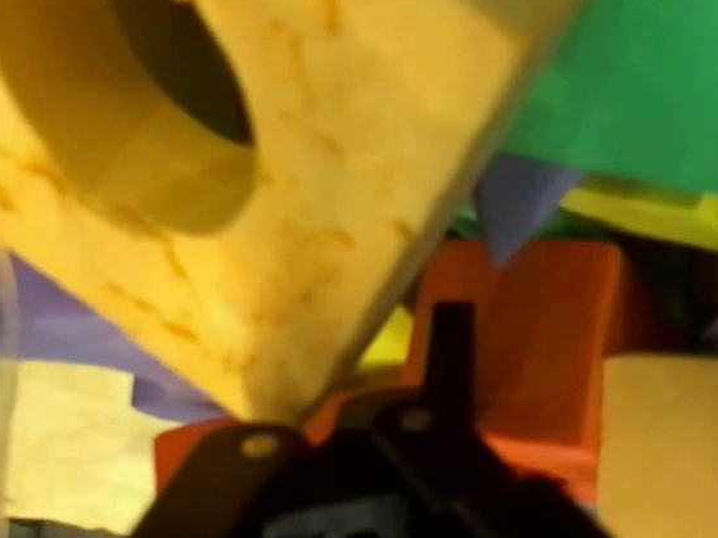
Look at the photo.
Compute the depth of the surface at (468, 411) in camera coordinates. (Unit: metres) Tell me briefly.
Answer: The surface at (468, 411) lies at roughly 0.124 m from the camera.
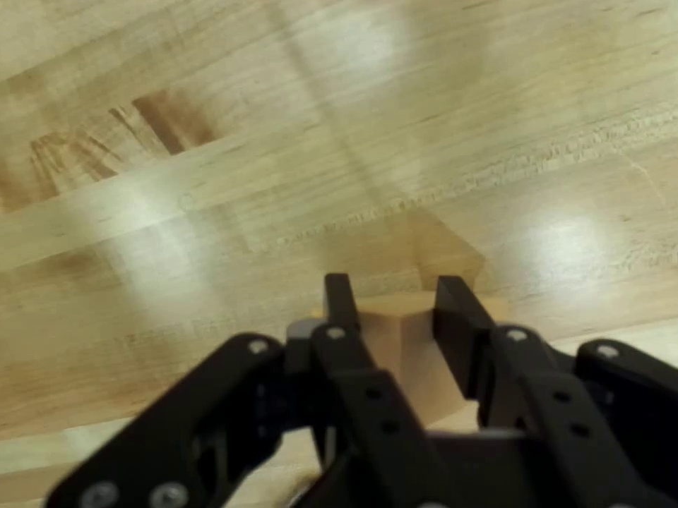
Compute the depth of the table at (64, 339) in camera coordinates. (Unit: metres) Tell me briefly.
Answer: The table at (64, 339) lies at roughly 0.273 m from the camera.
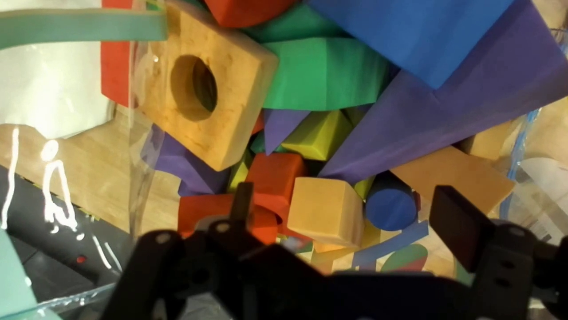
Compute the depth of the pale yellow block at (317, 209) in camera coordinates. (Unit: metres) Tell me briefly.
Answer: The pale yellow block at (317, 209) lies at roughly 0.217 m from the camera.
